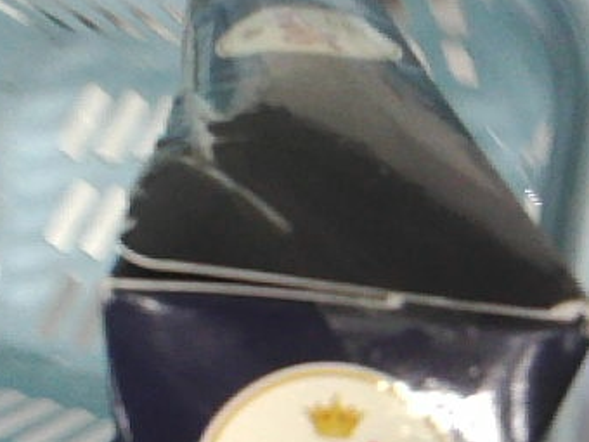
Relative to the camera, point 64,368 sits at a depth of 369 mm.
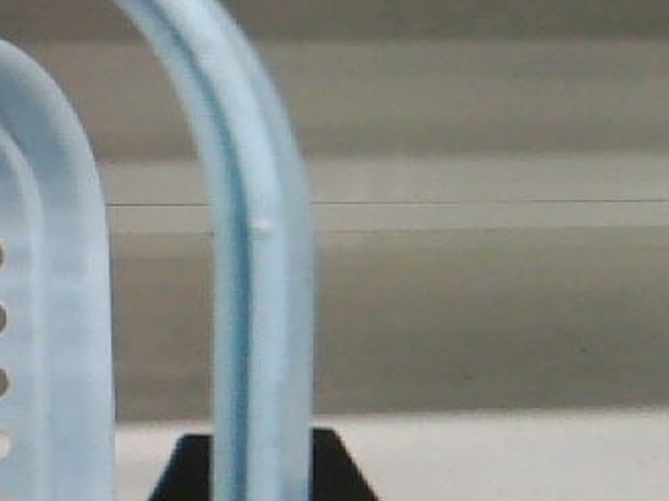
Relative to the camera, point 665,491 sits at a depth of 441 mm.
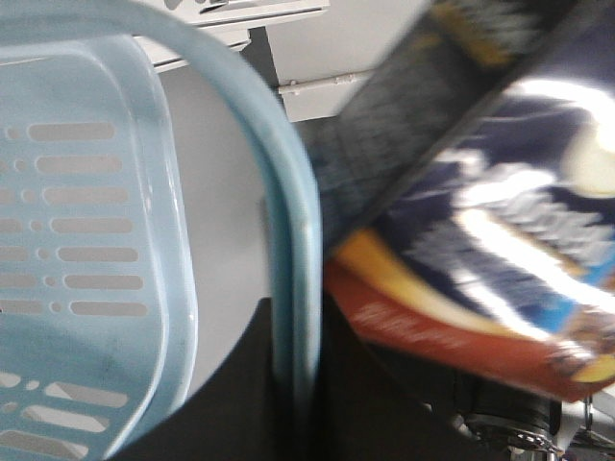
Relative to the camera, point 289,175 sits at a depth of 90 mm.
